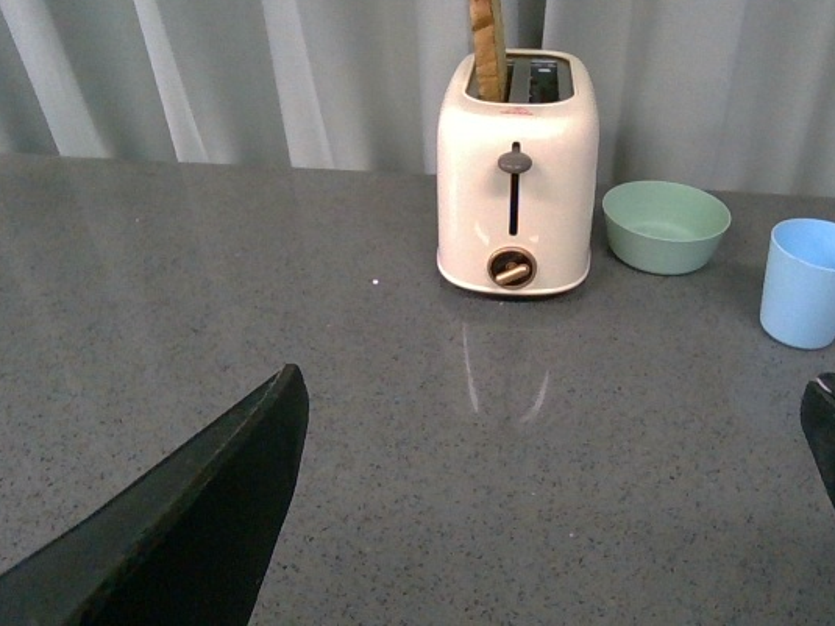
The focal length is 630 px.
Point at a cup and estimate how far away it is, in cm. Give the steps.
Pixel: (804, 305)
Opposite edges: (809, 348), (830, 221)
Size in pixels = √((830 - 809)² + (348 - 221)²) = 129 px
True size ≈ 10.4 cm
Depth = focal length × true size / size in pixels = 630 × 10.4 / 129 = 50.8 cm
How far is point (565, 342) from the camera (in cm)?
49.6
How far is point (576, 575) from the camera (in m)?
0.330
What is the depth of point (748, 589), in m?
0.324
